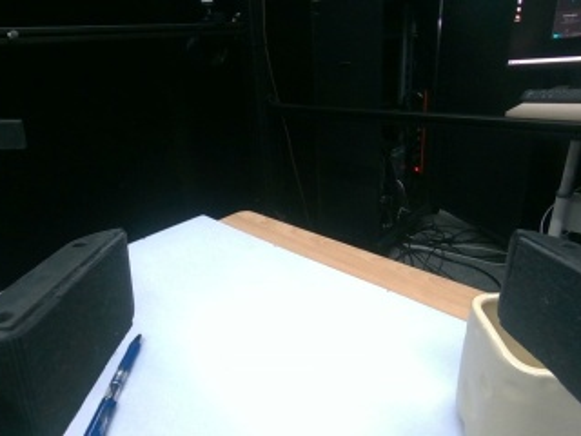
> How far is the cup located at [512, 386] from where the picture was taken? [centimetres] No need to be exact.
23 centimetres
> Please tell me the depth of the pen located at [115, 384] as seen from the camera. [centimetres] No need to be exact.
35 centimetres
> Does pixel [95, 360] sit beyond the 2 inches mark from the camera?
Yes
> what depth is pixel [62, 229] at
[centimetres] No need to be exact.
109 centimetres
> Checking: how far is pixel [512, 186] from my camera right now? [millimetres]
1663 millimetres
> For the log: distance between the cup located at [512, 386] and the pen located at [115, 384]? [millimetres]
317 millimetres
